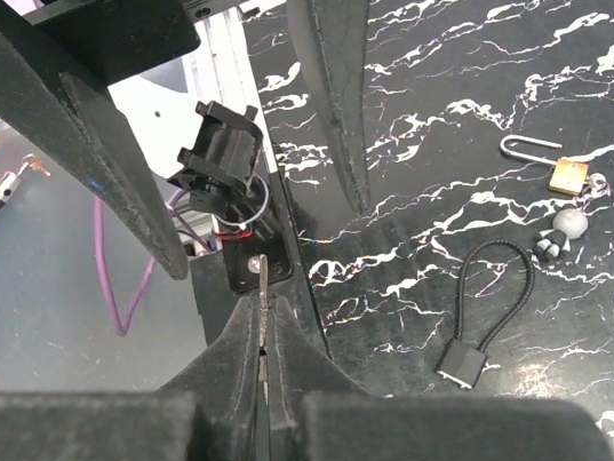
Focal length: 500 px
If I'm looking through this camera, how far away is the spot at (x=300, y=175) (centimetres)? around 55.4 cm
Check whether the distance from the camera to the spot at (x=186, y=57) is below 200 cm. yes
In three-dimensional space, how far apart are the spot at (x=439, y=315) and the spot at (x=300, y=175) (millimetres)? around 211 mm
